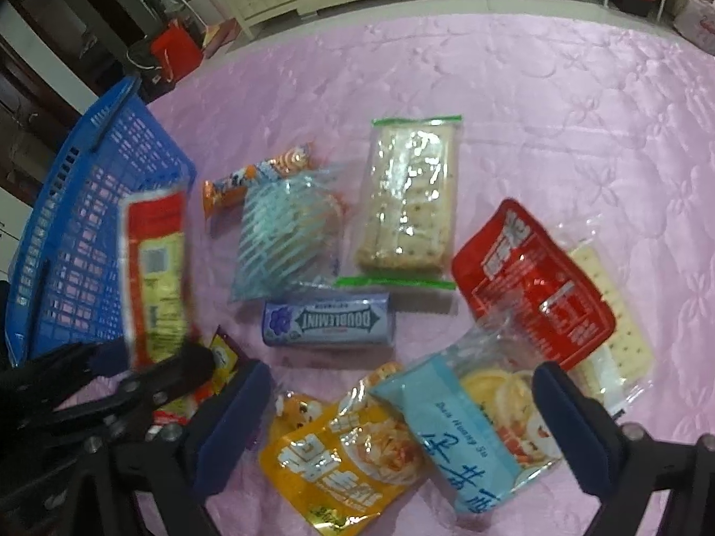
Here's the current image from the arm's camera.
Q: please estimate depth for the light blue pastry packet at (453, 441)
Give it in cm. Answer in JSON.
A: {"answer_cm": 12.7}
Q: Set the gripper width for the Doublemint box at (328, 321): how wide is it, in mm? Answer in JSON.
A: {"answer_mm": 29}
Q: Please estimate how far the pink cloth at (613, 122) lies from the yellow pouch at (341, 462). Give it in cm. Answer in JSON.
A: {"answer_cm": 31.5}
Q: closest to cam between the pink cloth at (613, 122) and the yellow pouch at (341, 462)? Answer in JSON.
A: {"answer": "yellow pouch"}
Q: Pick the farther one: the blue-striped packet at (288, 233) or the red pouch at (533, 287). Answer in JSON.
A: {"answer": "blue-striped packet"}
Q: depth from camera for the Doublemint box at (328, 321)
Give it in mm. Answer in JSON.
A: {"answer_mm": 186}
